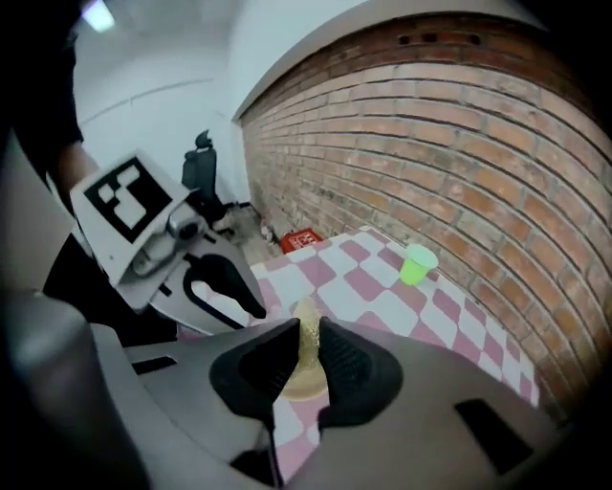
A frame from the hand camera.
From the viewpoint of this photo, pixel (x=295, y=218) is 1.074 m away.
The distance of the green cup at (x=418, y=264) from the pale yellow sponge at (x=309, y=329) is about 0.280 m.
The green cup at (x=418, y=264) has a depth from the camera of 0.263 m.
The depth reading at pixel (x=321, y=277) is 0.323 m.
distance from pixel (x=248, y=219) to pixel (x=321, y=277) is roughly 2.146 m
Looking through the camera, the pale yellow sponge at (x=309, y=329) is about 0.107 m away.
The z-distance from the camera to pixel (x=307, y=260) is 0.363 m.
